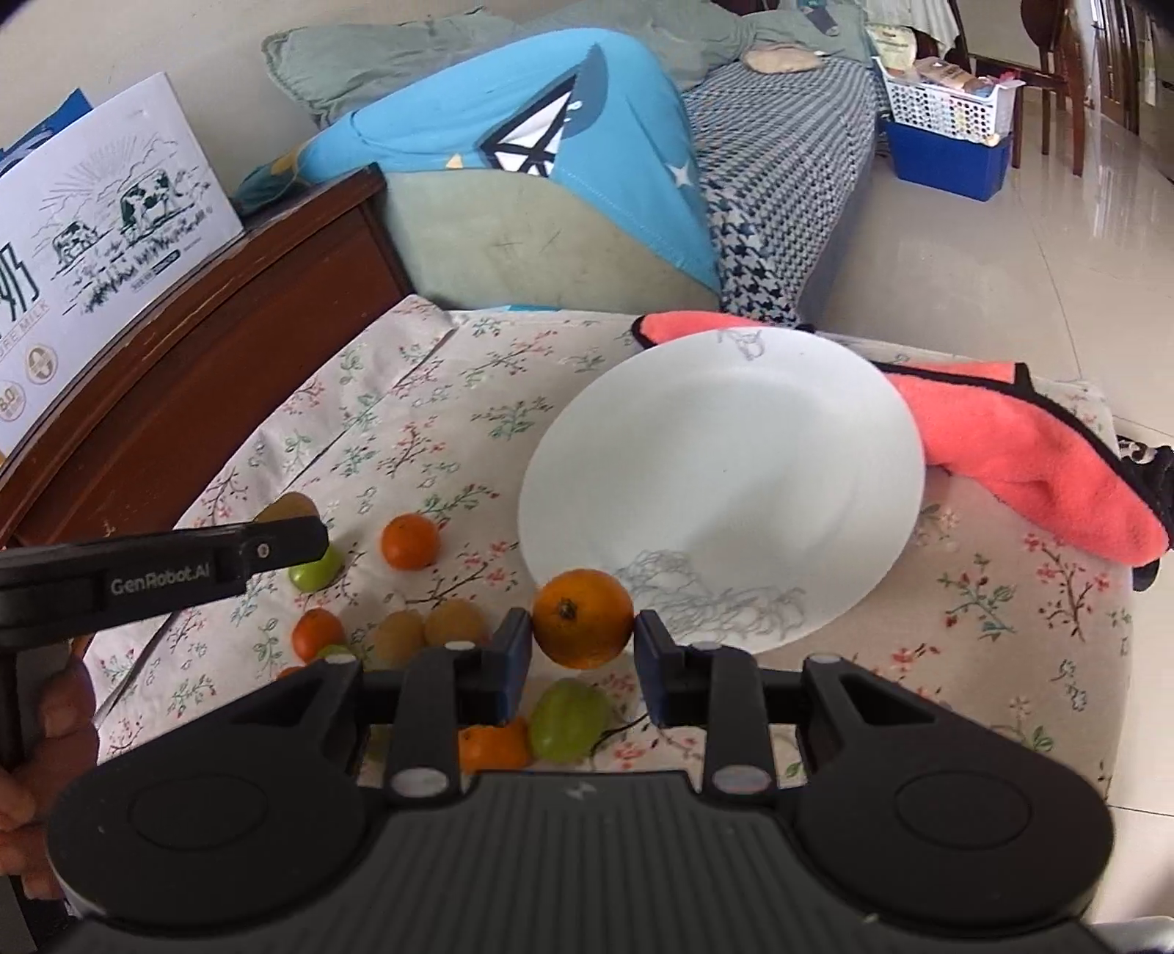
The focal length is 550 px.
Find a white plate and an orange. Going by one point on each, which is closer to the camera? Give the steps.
White plate: pixel (743, 475), depth: about 25.8 cm
Orange: pixel (580, 614), depth: about 13.3 cm
Compare the depths: 13.3 < 25.8
Answer: orange
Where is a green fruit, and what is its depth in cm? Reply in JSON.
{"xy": [572, 713], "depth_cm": 18.9}
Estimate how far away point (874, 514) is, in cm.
20.9
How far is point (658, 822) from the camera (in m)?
0.050
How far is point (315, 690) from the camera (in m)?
0.078
